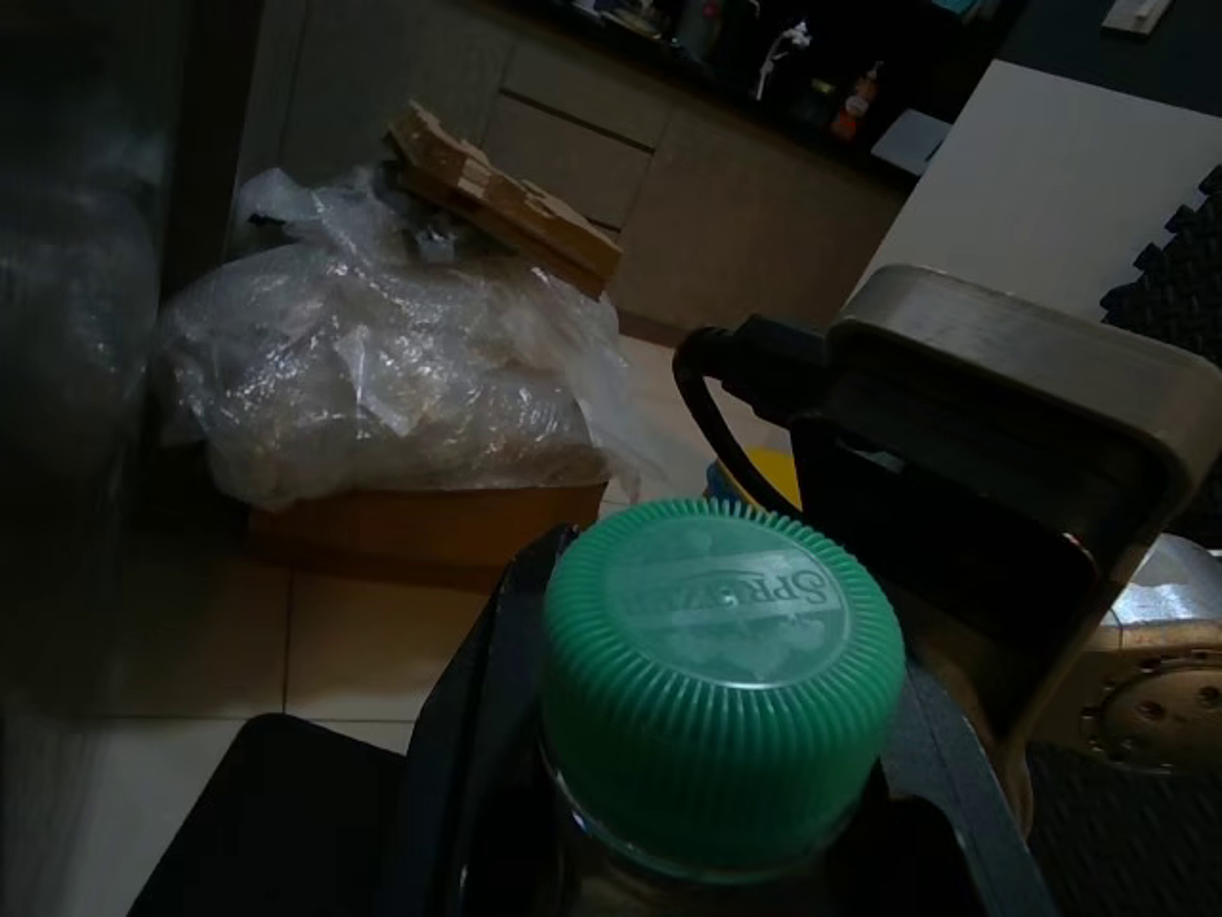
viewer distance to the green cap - 6cm.
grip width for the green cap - 3cm.
